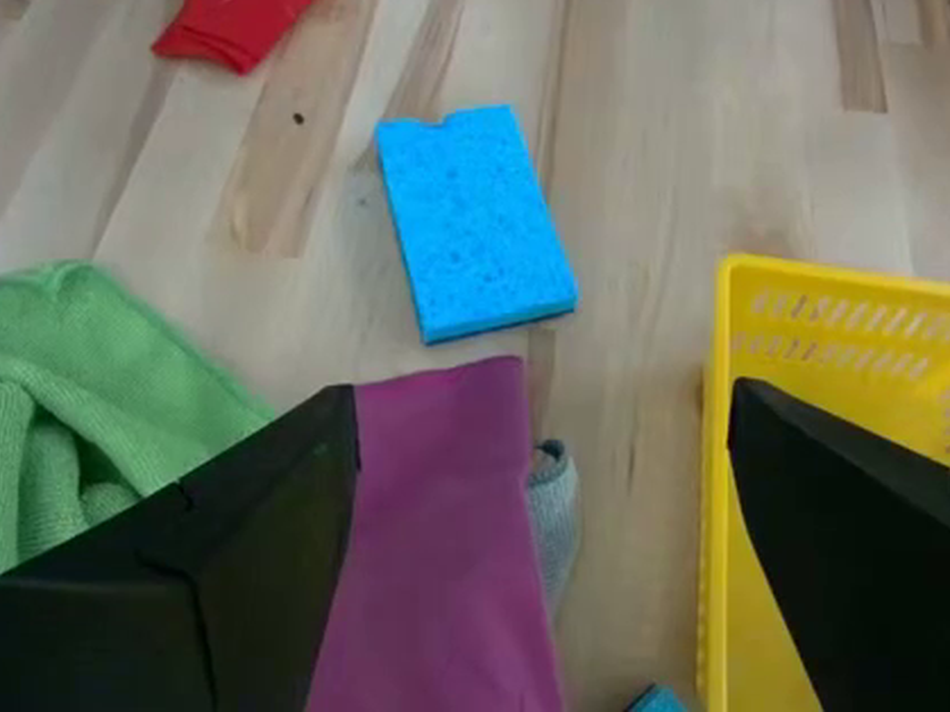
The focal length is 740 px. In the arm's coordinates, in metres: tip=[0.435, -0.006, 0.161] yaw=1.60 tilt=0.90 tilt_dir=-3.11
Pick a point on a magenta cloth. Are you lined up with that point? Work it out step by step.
Magenta cloth: pixel (436, 531)
Going straight down, the gripper lands at: (531, 555)
Offset right in the picture ~ -0.026 m
Offset up in the picture ~ 0.008 m
Picture right, in the arm's axes = (cos(yaw), sin(yaw)) = (cos(1.60), sin(1.60)) = (-0.029, 1.000)
Picture up, in the arm's axes = (-sin(yaw), cos(yaw)) = (-1.000, -0.029)
Move = offset right * picture right + offset up * picture up = -0.026 * (-0.029, 1.000) + 0.008 * (-1.000, -0.029) = (-0.007, -0.026) m
Target = tip + move = (0.435, -0.006) + (-0.007, -0.026) = (0.428, -0.032) m
Distance to move = sqrt((-0.007)**2 + (-0.026)**2) = 0.027 m
Lined up (within 0.02 m)? 0.027 >= 0.02, so no
